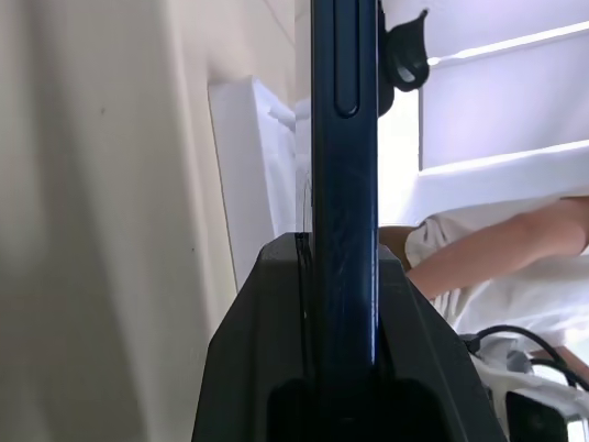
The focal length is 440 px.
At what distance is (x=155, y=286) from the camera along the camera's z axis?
0.134 metres

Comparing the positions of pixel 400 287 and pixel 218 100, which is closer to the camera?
pixel 400 287

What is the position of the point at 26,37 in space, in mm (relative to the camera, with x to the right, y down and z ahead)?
(-64, -44, 99)

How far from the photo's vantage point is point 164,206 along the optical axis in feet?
0.475

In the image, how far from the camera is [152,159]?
0.143m

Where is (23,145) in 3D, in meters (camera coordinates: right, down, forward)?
(-0.061, -0.017, 0.094)

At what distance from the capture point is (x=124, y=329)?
118mm

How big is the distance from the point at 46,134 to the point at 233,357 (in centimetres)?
7.5

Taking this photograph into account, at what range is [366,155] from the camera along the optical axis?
2.45 inches

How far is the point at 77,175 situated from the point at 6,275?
1.27 inches

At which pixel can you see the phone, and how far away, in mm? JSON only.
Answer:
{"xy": [344, 162], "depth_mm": 62}

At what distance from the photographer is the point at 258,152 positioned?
228 millimetres

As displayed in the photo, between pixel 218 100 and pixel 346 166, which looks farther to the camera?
pixel 218 100

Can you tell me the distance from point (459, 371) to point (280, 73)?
32.7cm

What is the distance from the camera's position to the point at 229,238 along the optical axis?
207 mm

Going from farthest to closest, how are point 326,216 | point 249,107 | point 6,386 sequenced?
point 249,107 > point 6,386 > point 326,216

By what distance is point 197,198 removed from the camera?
17.2 cm

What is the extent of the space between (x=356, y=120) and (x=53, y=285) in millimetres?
79
